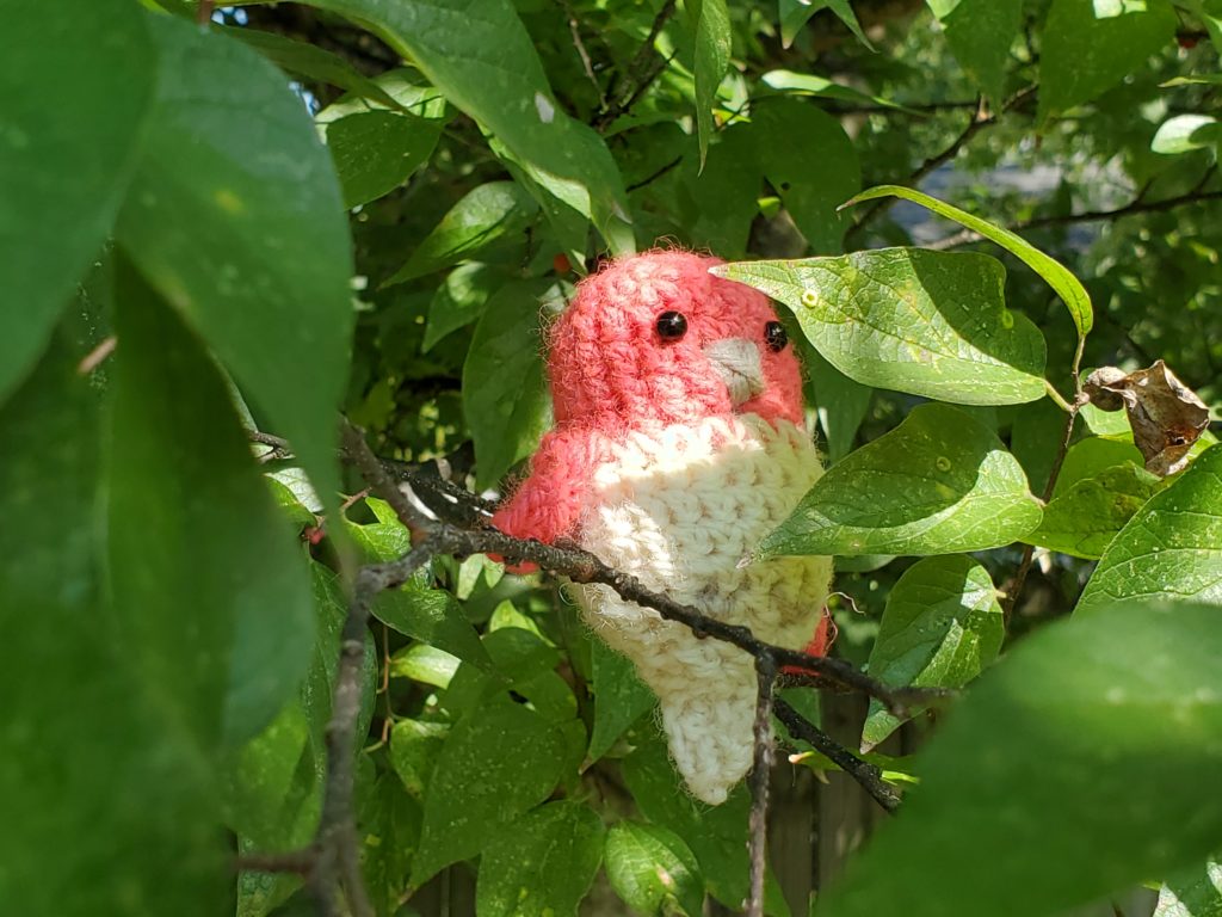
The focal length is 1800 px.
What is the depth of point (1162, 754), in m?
0.171
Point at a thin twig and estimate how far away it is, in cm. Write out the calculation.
Location: (1048, 496)
Edges: (1004, 625), (1077, 380)
Size in the image = √((1077 - 1004)² + (625 - 380)²) = 256 px
Actual size ≈ 4.2 cm
Distance from the camera = focal length × actual size / size in the image = 1800 × 4.2 / 256 = 29.5 cm
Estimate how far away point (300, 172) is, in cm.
18.1
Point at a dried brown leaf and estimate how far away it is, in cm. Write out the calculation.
Location: (1153, 412)
Edges: (1103, 367), (1191, 447)
Size in the image = √((1191 - 1103)² + (447 - 367)²) = 119 px
Actual size ≈ 1.8 cm
Distance from the camera = focal length × actual size / size in the image = 1800 × 1.8 / 119 = 27.2 cm
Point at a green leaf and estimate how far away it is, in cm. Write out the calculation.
Location: (247, 233)
Edges: (181, 23), (332, 508)
Size in the image = √((332 - 181)² + (508 - 23)²) = 508 px
Actual size ≈ 5.0 cm
Distance from the camera = focal length × actual size / size in the image = 1800 × 5.0 / 508 = 17.7 cm
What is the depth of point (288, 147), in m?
0.183
